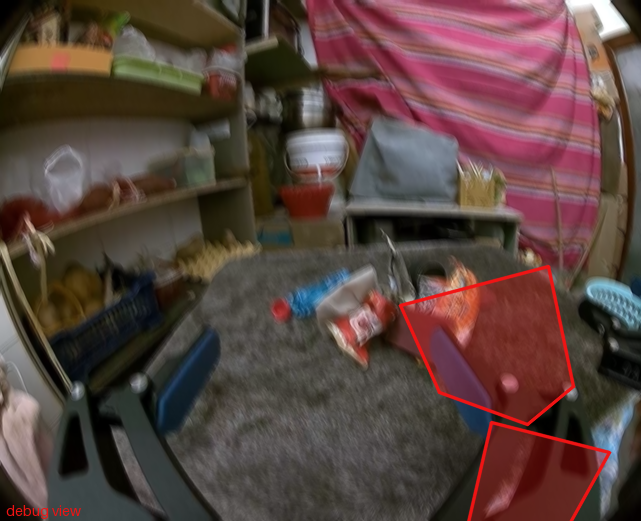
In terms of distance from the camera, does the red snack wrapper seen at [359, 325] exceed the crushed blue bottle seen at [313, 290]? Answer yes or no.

No.

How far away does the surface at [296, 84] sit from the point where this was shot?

47.0 in.

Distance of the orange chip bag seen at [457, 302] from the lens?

11.6 in.

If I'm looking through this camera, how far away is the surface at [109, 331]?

14.8 in.

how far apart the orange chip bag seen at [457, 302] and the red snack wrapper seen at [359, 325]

5.3 in.

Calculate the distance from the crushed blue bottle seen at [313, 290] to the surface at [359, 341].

5.4 in.

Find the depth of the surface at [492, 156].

41.4 in.

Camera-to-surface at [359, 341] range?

11.0 in.

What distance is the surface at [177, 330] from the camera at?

14.0 in.

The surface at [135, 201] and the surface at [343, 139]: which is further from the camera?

The surface at [343, 139].

